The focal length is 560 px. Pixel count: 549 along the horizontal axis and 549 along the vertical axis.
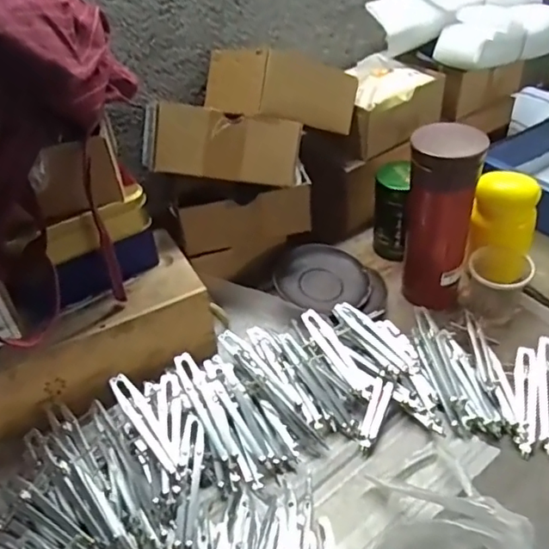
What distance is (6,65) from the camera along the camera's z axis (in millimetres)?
416

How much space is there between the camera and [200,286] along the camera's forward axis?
1.887 ft

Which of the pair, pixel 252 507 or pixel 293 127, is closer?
pixel 252 507

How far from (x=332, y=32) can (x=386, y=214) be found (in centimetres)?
26.7

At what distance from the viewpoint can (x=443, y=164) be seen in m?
0.563

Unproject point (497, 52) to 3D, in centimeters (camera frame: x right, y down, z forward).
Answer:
(28.4, -28.3, 71.1)

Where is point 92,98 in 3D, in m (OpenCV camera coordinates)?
(-0.151, -0.146, 0.465)

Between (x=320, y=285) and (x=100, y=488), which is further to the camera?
(x=320, y=285)

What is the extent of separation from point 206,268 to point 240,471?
10.10 inches

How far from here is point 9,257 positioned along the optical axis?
501 mm

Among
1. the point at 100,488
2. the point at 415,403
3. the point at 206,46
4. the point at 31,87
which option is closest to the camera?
the point at 31,87

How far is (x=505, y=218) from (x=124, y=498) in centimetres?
48.8

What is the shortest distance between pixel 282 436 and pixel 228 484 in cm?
6.7

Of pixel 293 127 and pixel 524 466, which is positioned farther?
pixel 293 127

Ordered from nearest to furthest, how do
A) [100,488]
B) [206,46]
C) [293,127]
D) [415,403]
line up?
[100,488]
[415,403]
[293,127]
[206,46]

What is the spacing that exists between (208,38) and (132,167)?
180mm

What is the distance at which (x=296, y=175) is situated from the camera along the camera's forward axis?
63.4 centimetres

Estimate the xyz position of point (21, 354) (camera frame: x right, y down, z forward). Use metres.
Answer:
(-0.235, 0.074, 0.520)

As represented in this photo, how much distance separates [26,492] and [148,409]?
0.123 metres

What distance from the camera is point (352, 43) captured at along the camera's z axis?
0.795 meters

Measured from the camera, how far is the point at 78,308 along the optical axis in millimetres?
561

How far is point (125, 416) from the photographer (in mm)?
528

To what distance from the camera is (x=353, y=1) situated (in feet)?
2.465
